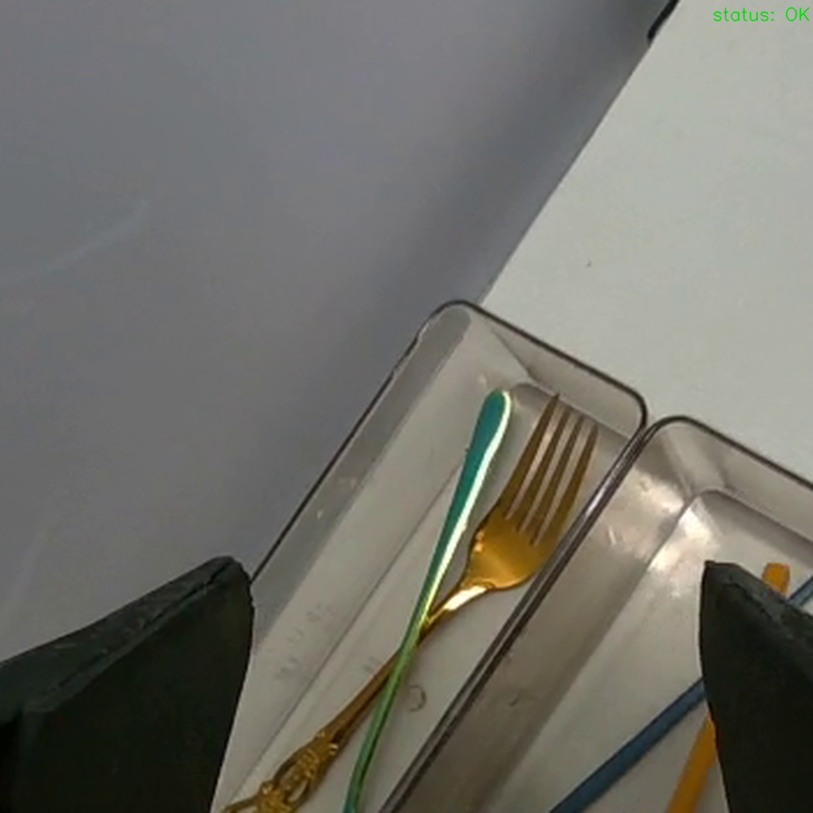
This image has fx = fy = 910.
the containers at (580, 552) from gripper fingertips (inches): 3.7
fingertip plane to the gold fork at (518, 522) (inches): 3.9
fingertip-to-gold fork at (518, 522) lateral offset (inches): right 0.4
